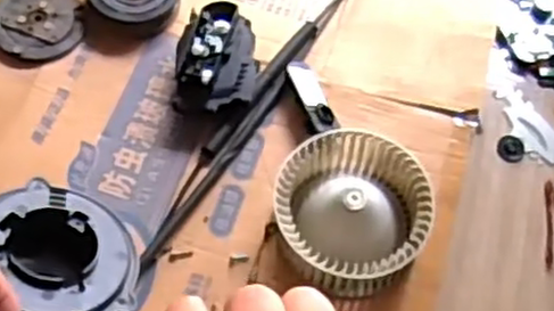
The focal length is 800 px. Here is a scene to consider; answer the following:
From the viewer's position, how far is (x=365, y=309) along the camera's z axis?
30.01 inches

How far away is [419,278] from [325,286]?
8.8 cm

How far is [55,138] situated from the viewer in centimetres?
82.9

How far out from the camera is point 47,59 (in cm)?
86.6

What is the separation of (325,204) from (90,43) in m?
0.335

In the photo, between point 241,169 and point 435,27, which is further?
point 435,27

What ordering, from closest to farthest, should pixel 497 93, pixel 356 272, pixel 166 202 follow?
pixel 356 272 → pixel 166 202 → pixel 497 93

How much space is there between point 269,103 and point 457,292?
270mm

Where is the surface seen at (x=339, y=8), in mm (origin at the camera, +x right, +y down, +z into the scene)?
(73, -173, 940)

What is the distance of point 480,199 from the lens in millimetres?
862

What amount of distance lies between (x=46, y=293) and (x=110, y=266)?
0.063 metres

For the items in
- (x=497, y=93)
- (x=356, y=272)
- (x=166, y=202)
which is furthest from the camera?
(x=497, y=93)

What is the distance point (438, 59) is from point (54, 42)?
42.8 cm

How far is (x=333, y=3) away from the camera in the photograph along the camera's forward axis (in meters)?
0.939

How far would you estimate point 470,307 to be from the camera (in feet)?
2.634

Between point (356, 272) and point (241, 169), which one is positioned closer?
point (356, 272)

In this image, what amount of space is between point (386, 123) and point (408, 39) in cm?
12.7

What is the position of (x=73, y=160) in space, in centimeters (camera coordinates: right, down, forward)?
(-20.9, 0.5, 81.8)

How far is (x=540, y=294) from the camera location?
2.666ft

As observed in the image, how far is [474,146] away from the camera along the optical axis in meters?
0.887

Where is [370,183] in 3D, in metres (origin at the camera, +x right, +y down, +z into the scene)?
(0.088, 0.027, 0.774)

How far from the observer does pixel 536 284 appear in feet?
2.686
